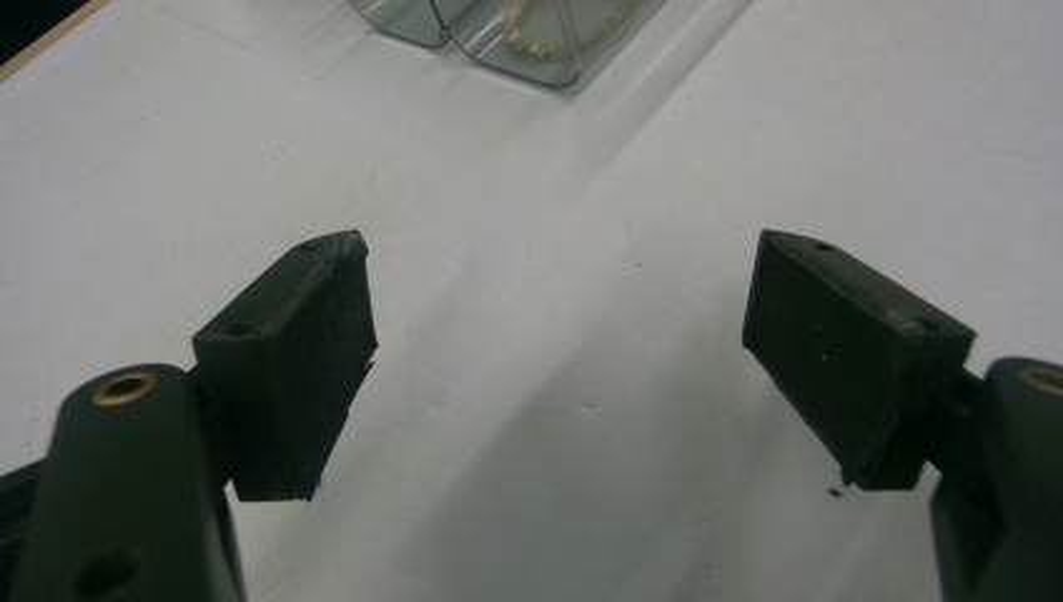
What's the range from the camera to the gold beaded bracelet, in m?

0.169

